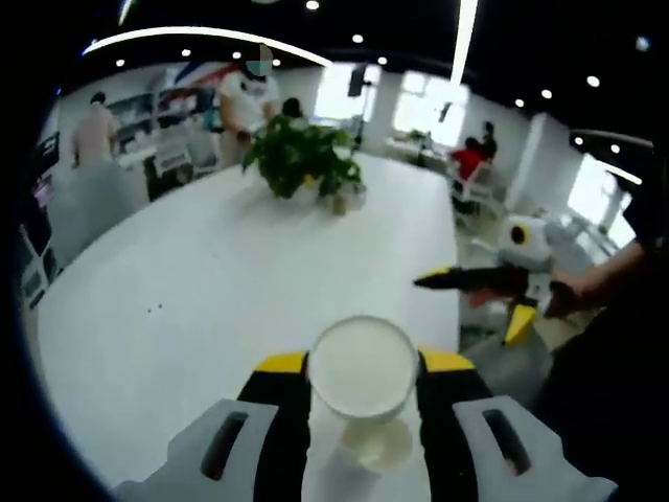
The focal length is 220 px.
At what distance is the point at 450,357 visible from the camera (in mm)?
90

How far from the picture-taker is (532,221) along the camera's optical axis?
20.3cm

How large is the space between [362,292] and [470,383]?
0.42m

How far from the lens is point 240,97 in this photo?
975 mm

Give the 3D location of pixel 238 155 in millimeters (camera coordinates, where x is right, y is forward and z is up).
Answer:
(-753, 1164, 647)

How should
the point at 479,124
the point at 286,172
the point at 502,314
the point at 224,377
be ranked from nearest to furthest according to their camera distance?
1. the point at 224,377
2. the point at 286,172
3. the point at 502,314
4. the point at 479,124

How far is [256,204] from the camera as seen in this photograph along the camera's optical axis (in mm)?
730

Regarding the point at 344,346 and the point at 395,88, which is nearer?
the point at 344,346

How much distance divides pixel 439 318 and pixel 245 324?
1.316 feet

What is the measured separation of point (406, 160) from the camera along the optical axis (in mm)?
3128

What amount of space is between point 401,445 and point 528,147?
5.35m

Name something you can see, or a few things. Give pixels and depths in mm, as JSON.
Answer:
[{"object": "cup", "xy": [363, 368], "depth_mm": 92}]

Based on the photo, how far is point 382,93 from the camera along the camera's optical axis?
4.02m

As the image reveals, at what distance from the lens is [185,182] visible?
6.628 ft

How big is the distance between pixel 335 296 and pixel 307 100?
5569 mm

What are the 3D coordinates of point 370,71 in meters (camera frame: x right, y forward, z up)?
(0.306, 3.795, 4.258)

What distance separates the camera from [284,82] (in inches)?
163.32

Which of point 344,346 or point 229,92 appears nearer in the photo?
point 344,346
